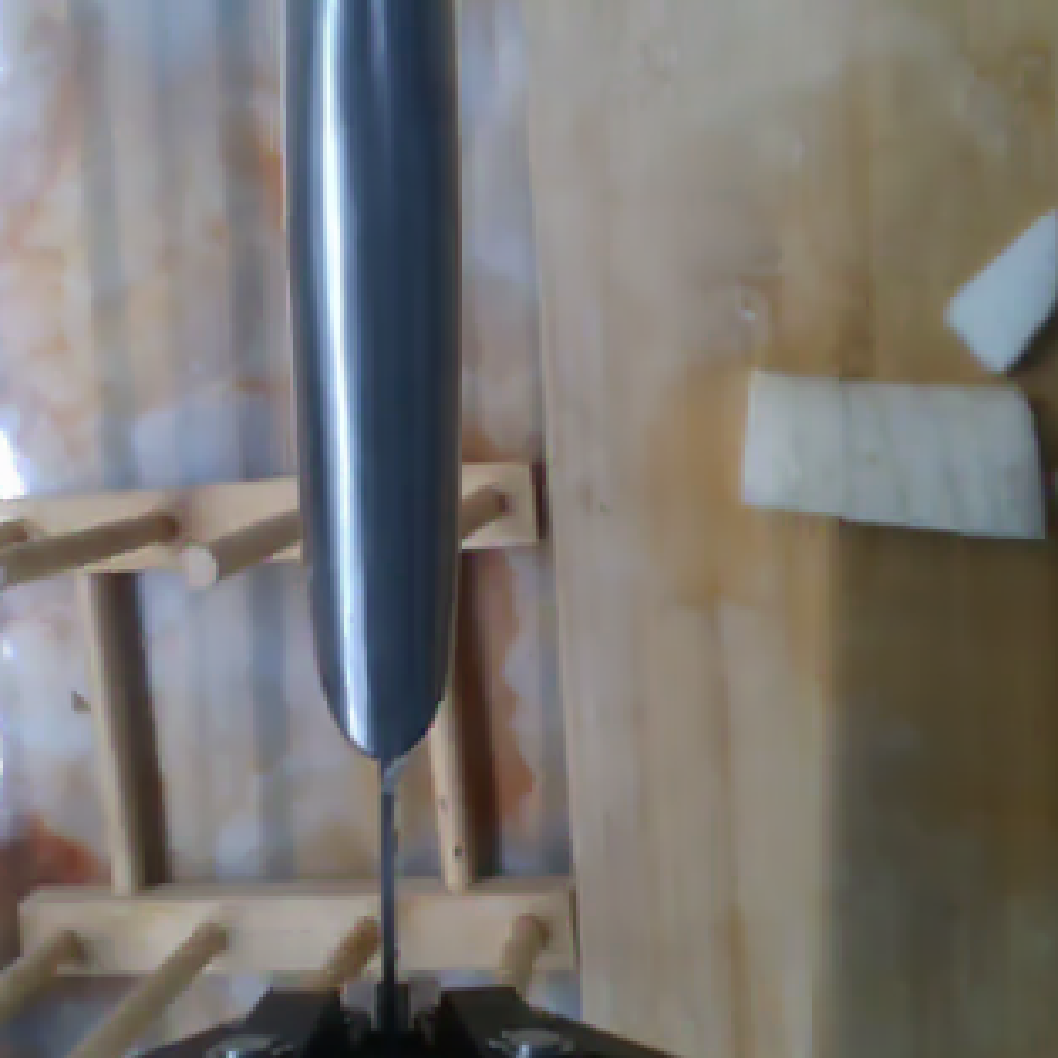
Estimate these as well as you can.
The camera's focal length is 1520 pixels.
To grasp the thin cut slice near (x=867, y=453), the gripper must open about 3.2 centimeters.
The distance between the lens and the white radish near (x=1002, y=308) is 34.0 centimeters.
Along its longest axis, the thin cut slice near (x=867, y=453) measures 6.2 centimeters.
From the viewpoint of this photo, the wooden cutting board near (x=1032, y=844) is 36.0 centimeters away.
Along the camera's viewing axis, the thin cut slice near (x=867, y=453) is 33.9 centimeters out.
